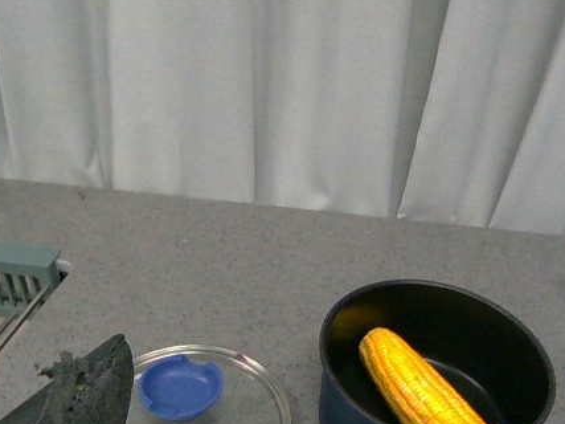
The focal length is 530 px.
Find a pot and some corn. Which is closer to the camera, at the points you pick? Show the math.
Pot: pixel (483, 350), depth: about 44.8 cm
Corn: pixel (430, 410), depth: about 37.0 cm
Depths: 37.0 < 44.8
Closer to the camera: corn
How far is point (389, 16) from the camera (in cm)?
57.3
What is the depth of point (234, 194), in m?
0.730
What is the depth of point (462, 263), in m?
0.645
